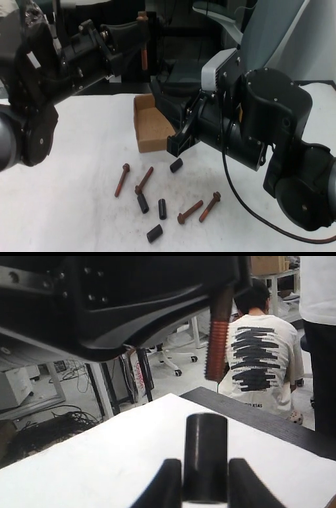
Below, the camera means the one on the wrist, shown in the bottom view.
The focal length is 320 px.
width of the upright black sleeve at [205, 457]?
Looks like 1.6 cm.
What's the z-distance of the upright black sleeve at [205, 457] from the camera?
Somewhere near 11.5 cm.
